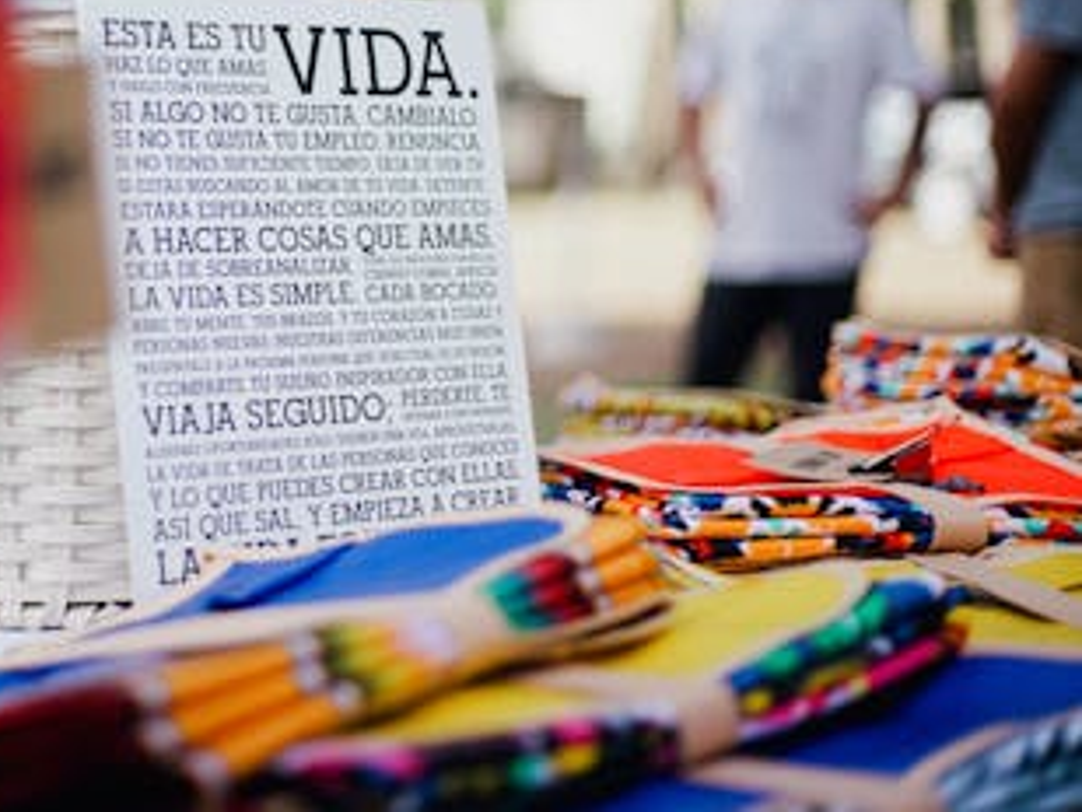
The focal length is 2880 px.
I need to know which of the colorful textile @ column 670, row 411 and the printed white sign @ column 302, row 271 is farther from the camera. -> The colorful textile
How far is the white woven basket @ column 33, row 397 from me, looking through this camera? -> 157.1 centimeters
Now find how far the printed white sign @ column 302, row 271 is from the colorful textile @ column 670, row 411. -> 45.3 centimeters
